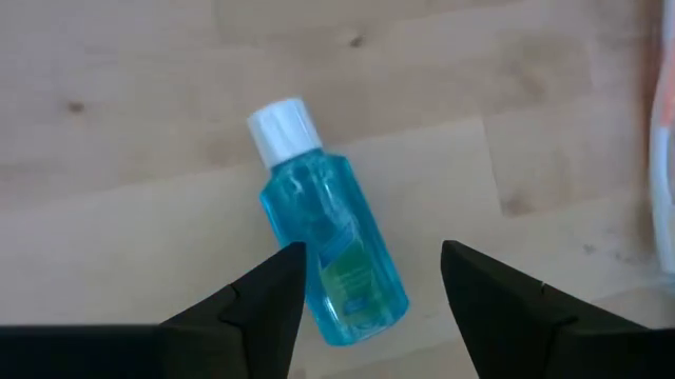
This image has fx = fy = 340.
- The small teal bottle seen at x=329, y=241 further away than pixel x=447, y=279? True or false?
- true
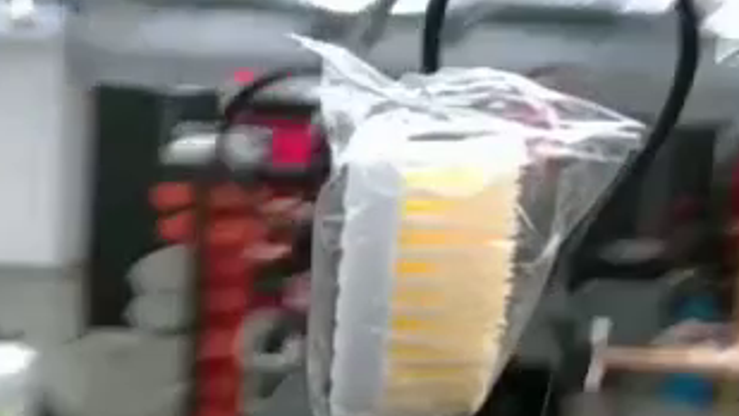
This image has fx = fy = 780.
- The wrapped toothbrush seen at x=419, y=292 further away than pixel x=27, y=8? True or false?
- false
